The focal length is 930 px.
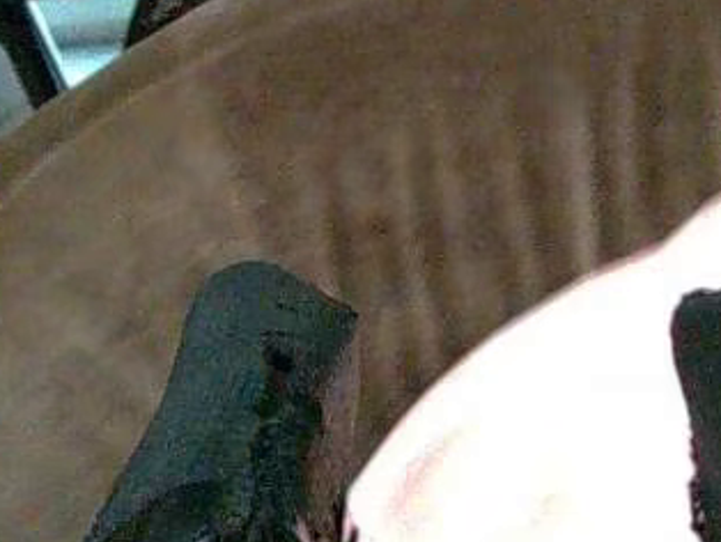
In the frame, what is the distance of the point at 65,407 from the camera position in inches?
20.79

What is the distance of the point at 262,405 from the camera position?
0.241ft

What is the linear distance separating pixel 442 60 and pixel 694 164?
14.8 cm

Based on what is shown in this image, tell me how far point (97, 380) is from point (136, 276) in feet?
0.20

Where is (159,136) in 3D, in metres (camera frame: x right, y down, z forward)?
(-0.114, -0.078, 0.550)

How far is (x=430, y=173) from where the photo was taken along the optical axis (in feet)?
1.69

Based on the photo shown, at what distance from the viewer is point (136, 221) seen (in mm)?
541

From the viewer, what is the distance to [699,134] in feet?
1.50

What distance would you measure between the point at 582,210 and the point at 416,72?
0.393 feet

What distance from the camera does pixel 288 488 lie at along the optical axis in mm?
70

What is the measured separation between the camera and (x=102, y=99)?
1.862ft

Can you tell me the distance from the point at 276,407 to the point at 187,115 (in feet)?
1.63

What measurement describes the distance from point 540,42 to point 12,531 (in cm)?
38.1

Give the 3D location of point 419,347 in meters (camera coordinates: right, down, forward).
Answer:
(0.035, 0.044, 0.537)

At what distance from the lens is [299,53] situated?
21.30 inches

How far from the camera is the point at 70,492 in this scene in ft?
1.74

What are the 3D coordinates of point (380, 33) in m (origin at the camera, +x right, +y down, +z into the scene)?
(0.012, -0.135, 0.528)

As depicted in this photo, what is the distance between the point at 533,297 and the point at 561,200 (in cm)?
5.5
